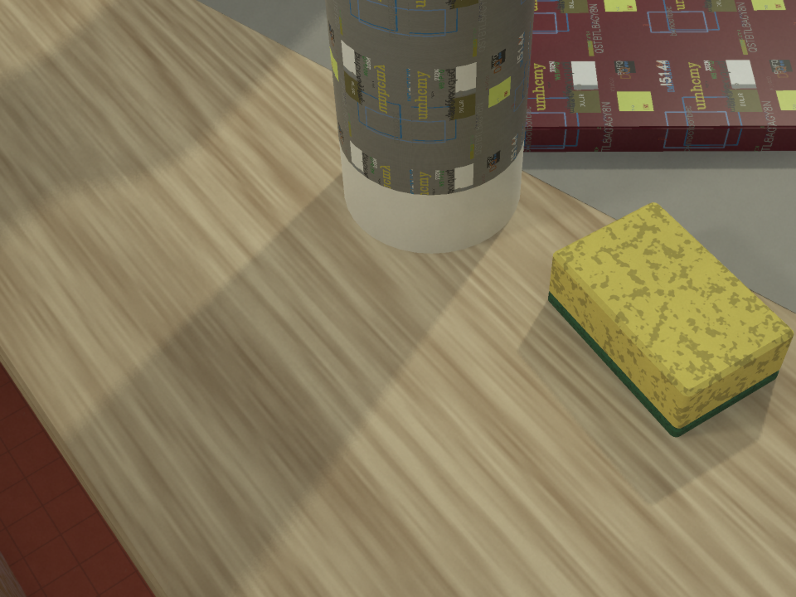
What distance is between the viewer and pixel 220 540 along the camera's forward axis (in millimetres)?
451

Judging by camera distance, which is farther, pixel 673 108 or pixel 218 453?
pixel 673 108

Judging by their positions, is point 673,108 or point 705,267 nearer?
point 705,267

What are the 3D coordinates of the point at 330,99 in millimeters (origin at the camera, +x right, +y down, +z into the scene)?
(-36, -107, 611)

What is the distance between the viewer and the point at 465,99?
1.537ft

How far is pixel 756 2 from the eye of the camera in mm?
625

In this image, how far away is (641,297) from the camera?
18.83 inches

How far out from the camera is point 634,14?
24.48 inches

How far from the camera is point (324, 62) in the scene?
0.63 m

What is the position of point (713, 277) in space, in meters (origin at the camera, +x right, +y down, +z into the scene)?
(0.134, -0.009, 0.484)

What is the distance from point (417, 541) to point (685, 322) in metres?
0.14

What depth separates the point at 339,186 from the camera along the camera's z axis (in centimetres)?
57.1

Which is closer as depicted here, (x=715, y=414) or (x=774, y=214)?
(x=715, y=414)

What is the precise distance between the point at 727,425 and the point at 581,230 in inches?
4.81

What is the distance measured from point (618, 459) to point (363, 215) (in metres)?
0.17

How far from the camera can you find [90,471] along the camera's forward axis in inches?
18.61

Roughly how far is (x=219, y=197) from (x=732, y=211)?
25.2cm

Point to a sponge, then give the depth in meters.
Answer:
(667, 317), 0.471 meters
